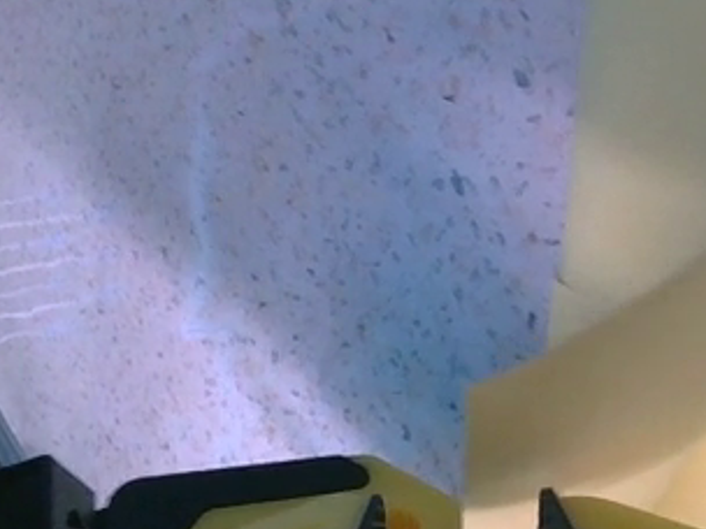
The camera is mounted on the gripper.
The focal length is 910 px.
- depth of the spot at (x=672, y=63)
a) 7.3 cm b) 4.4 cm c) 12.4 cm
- c
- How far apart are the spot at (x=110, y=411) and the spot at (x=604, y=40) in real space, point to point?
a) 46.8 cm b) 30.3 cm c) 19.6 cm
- b
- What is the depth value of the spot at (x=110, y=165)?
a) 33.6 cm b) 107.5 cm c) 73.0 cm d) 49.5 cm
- a
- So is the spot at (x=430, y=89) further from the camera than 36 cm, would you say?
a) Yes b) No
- b
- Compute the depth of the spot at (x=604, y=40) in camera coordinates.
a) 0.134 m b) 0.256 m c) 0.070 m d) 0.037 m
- a
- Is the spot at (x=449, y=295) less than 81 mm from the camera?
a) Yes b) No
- b
